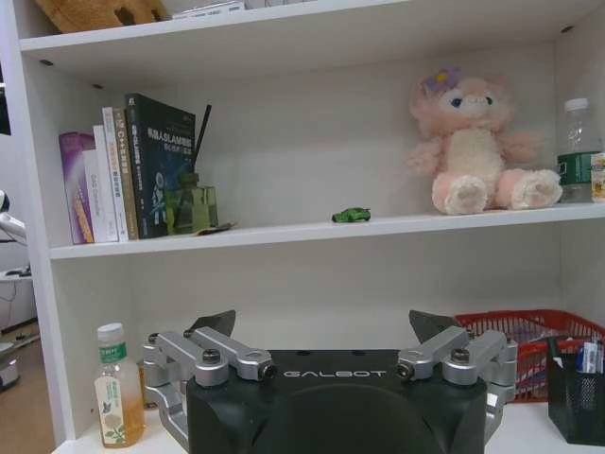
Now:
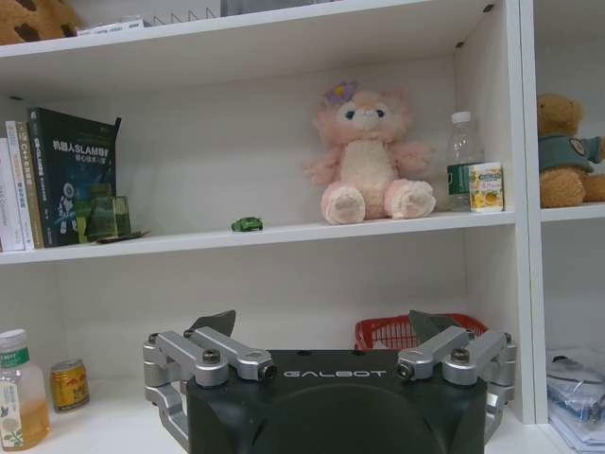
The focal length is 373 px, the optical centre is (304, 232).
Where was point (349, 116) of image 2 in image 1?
[455, 104]
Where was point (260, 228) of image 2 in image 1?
[366, 219]
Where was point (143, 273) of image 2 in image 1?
[221, 267]
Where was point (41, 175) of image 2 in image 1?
[137, 163]
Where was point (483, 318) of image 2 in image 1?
[586, 315]
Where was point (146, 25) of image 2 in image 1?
[246, 7]
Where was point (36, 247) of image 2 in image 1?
[130, 238]
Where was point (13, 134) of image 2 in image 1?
[110, 121]
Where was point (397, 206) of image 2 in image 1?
[520, 196]
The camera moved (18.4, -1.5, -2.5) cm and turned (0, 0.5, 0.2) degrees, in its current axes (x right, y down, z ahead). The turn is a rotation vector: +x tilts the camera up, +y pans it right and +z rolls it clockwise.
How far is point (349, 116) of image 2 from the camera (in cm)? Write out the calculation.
Same point in image 1: (455, 104)
Lens distortion: small
Corrected for the turn = (455, 104) rotated by (0, -0.5, -0.2) degrees = (451, 104)
Disparity in x = 451 - 349 = 102 px
Pixels from centre = 451 - 304 = 147 px
Depth = (focal length × move right - pixels from centre × move ahead) / disparity = (373 × 18.4 - 147 × (-2.5)) / 102 = (6863.2 - (-367.5)) / 102 = 7230.7 / 102 = 70.9 cm
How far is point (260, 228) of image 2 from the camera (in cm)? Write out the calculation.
Same point in image 1: (366, 219)
Lens distortion: small
Corrected for the turn = (366, 219) rotated by (0, -0.5, -0.2) degrees = (363, 219)
Disparity in x = 363 - 260 = 103 px
Pixels from centre = 363 - 304 = 59 px
Depth = (focal length × move right - pixels from centre × move ahead) / disparity = (373 × 18.4 - 59 × (-2.5)) / 103 = (6863.2 - (-147.5)) / 103 = 7010.7 / 103 = 68.1 cm
